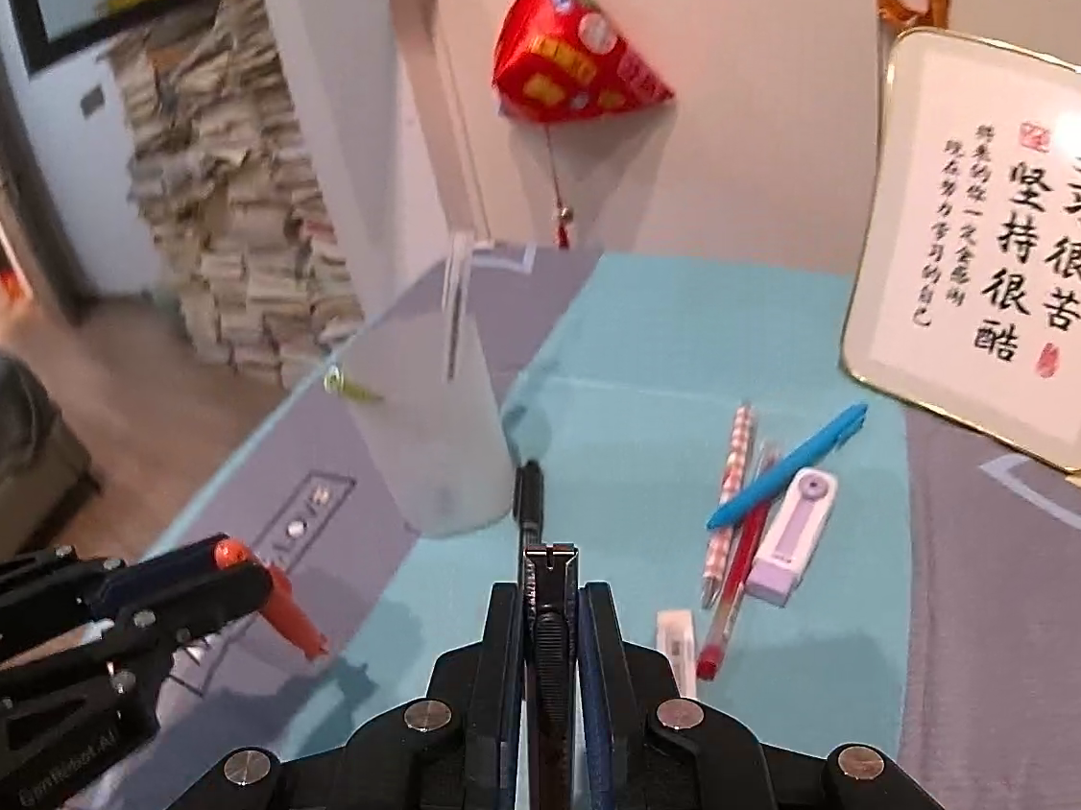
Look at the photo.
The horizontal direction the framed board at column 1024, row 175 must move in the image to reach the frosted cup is left.
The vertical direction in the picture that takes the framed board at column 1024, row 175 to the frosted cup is down.
